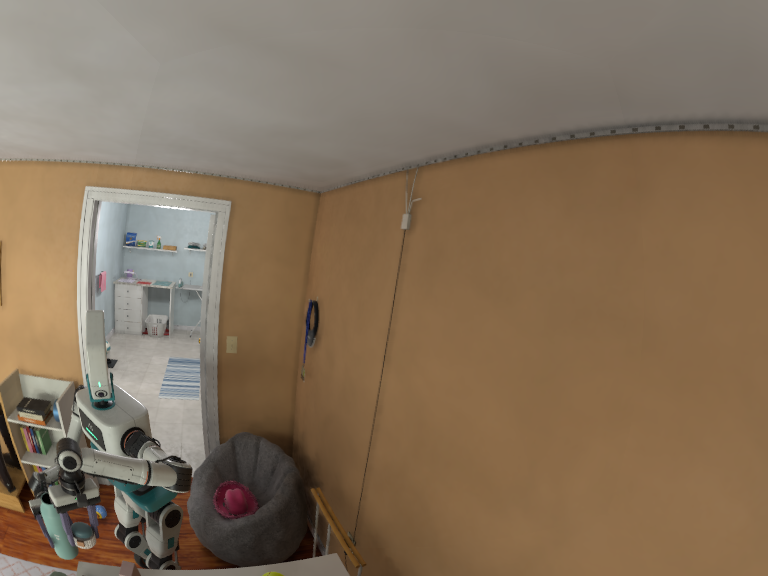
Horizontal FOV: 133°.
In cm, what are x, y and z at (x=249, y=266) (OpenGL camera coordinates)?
(-83.5, 13.3, -194.0)

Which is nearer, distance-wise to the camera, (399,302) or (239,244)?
(399,302)

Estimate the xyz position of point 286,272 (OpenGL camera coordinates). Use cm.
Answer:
(-62.5, 9.9, -206.2)

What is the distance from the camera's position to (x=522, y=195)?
0.714 m

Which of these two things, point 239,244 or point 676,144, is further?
point 239,244

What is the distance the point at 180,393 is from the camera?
3257mm

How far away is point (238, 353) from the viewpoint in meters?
1.989

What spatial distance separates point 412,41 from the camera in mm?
401

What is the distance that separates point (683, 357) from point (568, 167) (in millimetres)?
444

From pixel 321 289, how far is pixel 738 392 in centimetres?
184.7

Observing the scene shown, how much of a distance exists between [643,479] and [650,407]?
13.6cm

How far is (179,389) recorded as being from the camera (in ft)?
10.951

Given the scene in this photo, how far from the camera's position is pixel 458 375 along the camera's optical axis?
85.9 cm

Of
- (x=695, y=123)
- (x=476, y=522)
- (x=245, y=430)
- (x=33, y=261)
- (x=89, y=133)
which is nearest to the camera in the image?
(x=695, y=123)

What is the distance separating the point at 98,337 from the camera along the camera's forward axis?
0.773 metres

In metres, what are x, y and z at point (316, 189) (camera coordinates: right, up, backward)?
(-0.428, 0.625, -2.010)

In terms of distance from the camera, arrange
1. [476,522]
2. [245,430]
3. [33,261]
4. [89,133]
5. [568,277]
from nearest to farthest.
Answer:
[568,277] → [476,522] → [89,133] → [33,261] → [245,430]

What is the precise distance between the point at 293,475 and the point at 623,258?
188.4 centimetres

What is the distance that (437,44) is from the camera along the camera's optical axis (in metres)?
0.398

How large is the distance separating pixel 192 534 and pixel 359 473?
1.418m

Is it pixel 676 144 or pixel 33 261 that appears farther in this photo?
pixel 33 261

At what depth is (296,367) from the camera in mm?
2201

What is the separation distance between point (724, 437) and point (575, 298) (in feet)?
1.310
